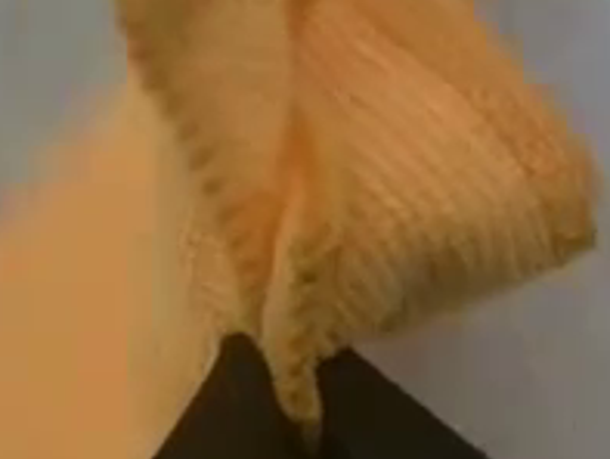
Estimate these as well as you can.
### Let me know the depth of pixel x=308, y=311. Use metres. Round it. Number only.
0.10

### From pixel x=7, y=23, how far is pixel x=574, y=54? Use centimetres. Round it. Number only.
12

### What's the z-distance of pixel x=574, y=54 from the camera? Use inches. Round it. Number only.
8

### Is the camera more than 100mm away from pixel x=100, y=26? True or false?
true

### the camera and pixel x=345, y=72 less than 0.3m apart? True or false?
true

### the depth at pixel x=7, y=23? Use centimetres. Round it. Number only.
21

